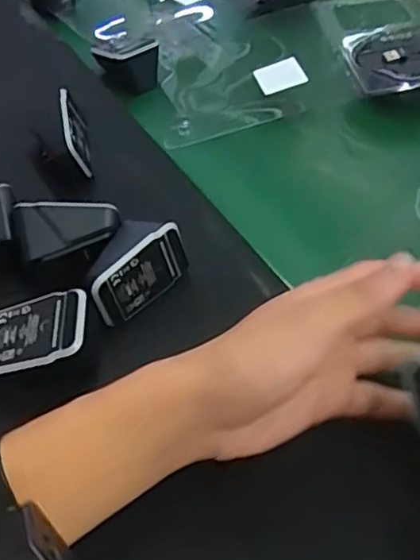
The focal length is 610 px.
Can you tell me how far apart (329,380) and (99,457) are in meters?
0.128

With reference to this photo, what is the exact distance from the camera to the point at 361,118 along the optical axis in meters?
0.509

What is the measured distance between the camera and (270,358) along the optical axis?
0.891ft

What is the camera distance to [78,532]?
0.943 feet

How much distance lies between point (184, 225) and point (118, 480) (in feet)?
0.631

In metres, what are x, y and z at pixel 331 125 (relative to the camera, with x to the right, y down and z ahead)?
(0.101, -0.129, 0.497)

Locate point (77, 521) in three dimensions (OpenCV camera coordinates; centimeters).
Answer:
(-6.0, 10.9, 28.3)

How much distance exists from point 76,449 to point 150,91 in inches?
14.50

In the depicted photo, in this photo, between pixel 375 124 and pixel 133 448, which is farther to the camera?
pixel 375 124

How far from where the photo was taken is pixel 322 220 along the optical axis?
0.527 metres

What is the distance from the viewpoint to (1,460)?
27.6 cm

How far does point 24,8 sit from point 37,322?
1.392 ft

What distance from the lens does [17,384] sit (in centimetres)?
37.0

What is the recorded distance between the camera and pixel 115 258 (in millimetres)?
367

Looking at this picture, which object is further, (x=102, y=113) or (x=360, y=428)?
(x=102, y=113)

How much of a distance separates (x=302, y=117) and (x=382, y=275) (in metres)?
0.240

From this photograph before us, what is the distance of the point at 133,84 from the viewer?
0.537 m

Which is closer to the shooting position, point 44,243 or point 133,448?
point 133,448

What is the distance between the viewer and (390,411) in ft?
1.114

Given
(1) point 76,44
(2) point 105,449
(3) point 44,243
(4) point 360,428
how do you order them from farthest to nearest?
(1) point 76,44 → (3) point 44,243 → (4) point 360,428 → (2) point 105,449

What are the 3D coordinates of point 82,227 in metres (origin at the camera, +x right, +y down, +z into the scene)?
(-0.082, -0.034, 0.390)

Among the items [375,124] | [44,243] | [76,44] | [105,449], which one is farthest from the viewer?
[76,44]

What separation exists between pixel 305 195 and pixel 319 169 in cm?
2.6
